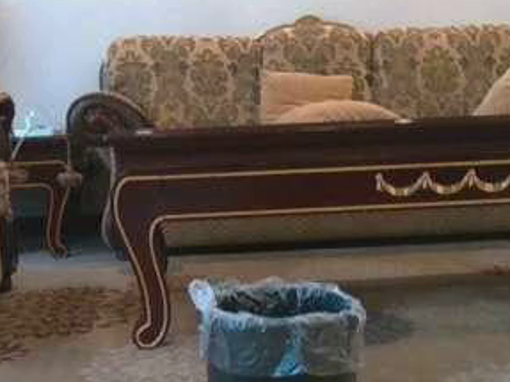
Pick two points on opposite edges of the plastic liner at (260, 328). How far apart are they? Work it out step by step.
Physical span ≈ 21.8 cm
Edge pixels: (201, 328), (363, 328)
Span in pixels = 363 − 201 = 162 px
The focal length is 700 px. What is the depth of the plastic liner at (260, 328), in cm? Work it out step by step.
Distance from the camera = focal length × physical span / span in pixels = 700 × 21.8 / 162 = 94.2 cm
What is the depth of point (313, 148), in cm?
160.9
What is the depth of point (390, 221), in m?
2.767
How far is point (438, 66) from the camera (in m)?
3.356
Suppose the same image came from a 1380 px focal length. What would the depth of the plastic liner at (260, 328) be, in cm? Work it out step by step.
Distance from the camera = focal length × physical span / span in pixels = 1380 × 21.8 / 162 = 185.7 cm
